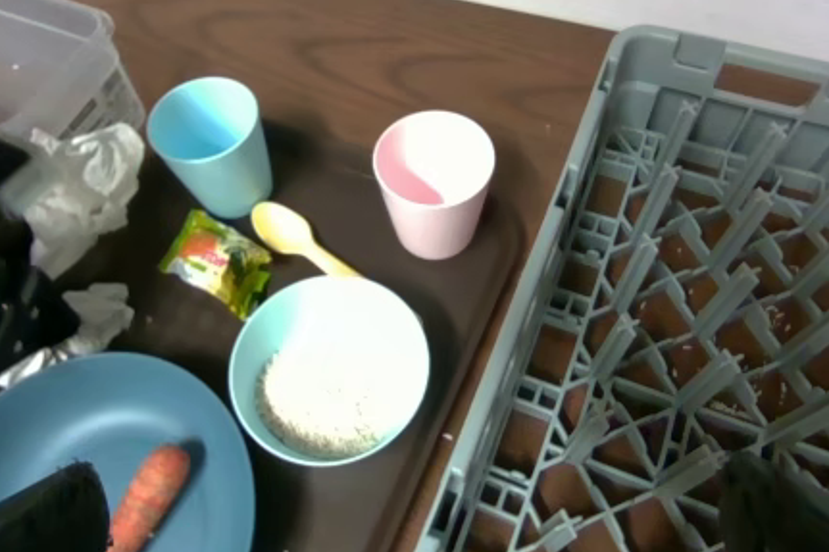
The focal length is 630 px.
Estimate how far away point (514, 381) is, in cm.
37.1
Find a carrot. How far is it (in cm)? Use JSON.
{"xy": [160, 477], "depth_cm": 36.8}
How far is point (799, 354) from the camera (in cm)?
37.6
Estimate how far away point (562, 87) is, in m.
0.527
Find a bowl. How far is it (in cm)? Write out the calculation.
Location: (335, 316)
Edge pixels: (229, 372), (427, 372)
Apparent size = 427 − 229 = 198 px
Actual size ≈ 12.1 cm
Distance = focal length × actual size / apparent size = 630 × 12.1 / 198 = 38.5 cm
